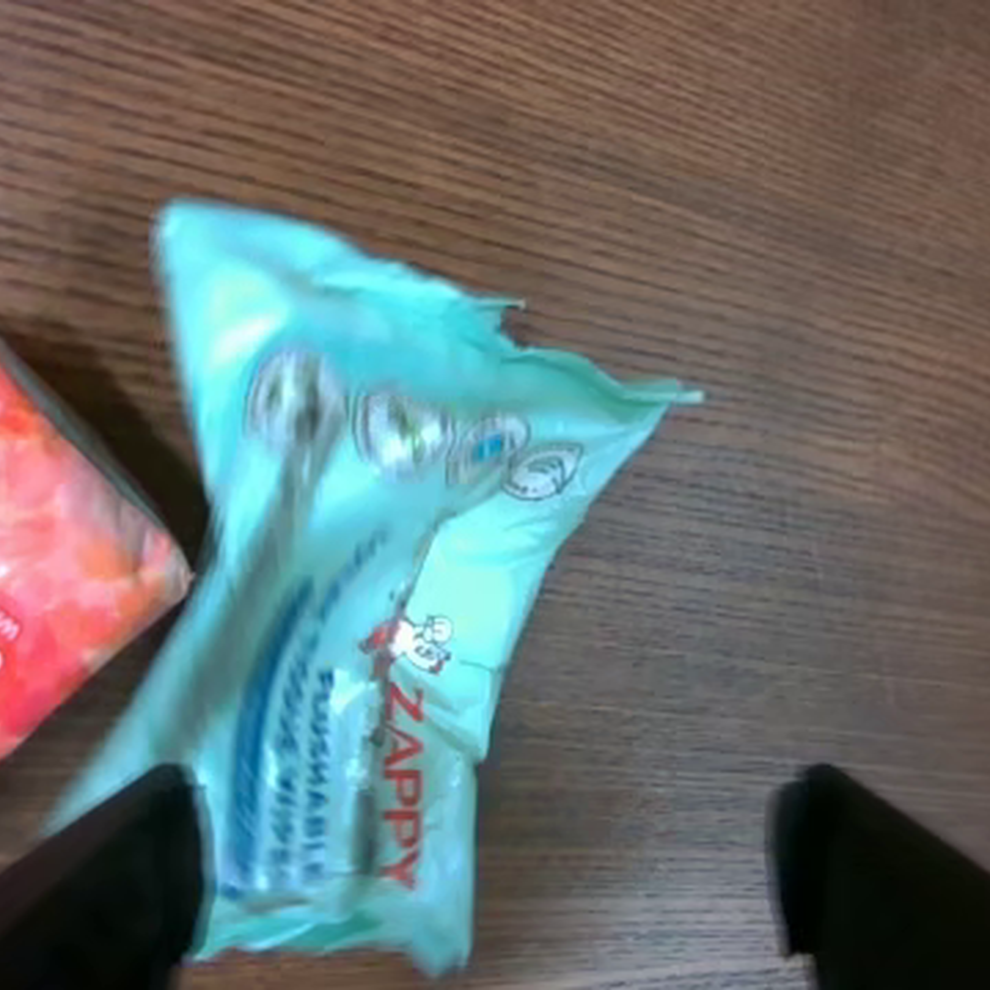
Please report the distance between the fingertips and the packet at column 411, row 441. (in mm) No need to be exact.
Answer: 51 mm
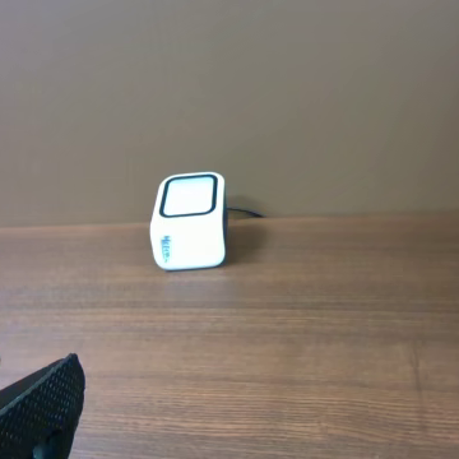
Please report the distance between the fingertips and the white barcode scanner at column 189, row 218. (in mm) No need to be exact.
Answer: 431 mm
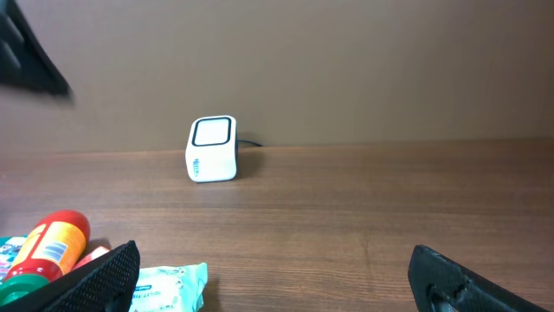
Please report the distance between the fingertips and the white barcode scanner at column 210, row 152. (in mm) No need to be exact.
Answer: 423 mm
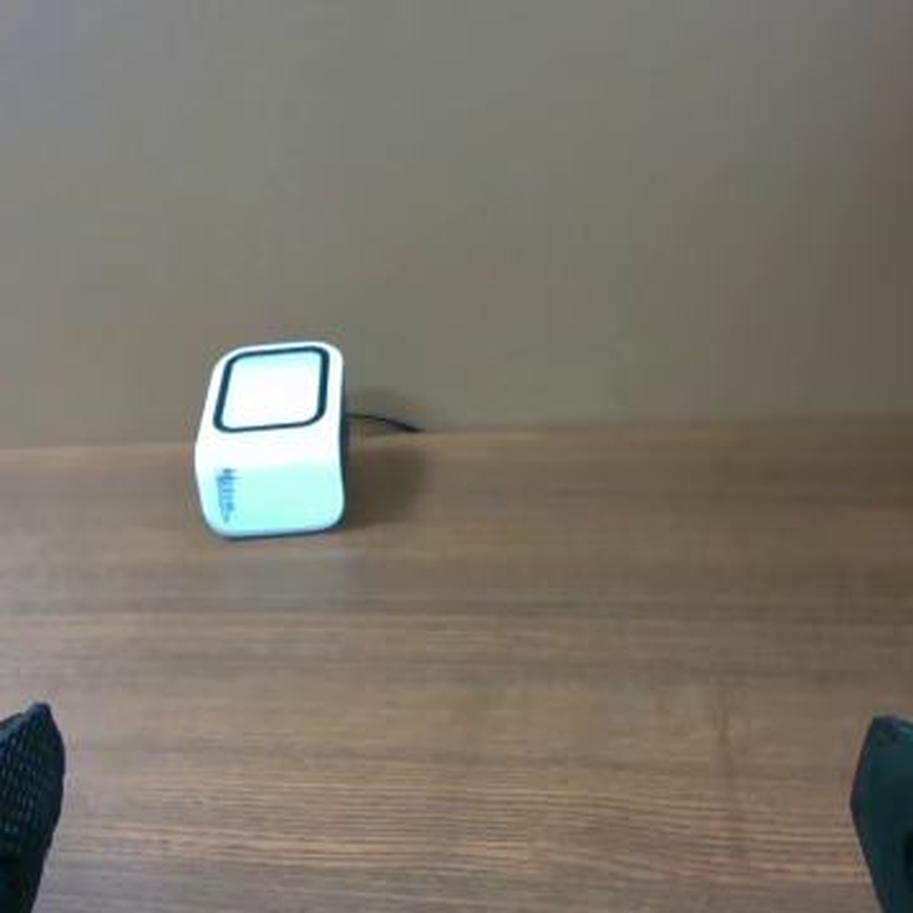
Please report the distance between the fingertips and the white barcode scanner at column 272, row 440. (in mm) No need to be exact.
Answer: 427 mm
